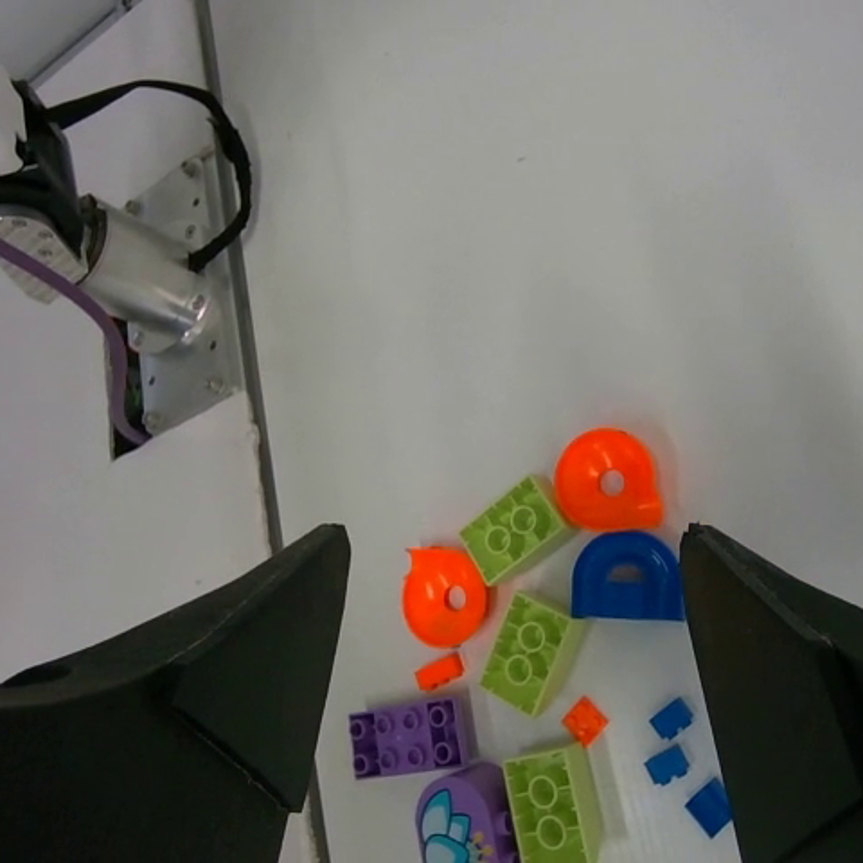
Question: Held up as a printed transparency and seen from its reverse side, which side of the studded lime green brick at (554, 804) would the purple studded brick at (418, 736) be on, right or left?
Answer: right

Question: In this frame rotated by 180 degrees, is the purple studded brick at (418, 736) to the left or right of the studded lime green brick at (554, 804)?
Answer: right

